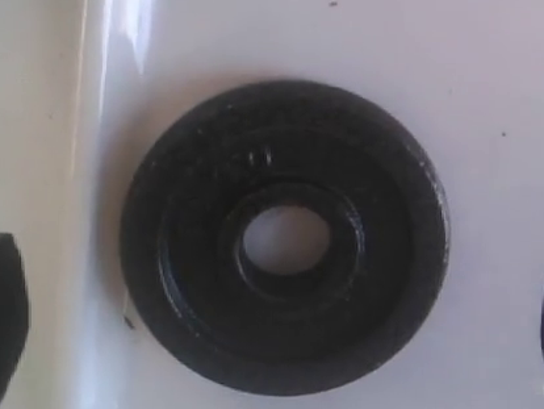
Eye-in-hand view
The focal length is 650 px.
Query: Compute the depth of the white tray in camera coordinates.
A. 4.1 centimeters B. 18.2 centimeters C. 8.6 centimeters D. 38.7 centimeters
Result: B
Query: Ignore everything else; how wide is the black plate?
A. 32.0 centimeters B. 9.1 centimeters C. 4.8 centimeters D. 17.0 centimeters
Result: B
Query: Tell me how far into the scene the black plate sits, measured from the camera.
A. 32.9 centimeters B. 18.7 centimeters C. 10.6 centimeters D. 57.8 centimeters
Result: B
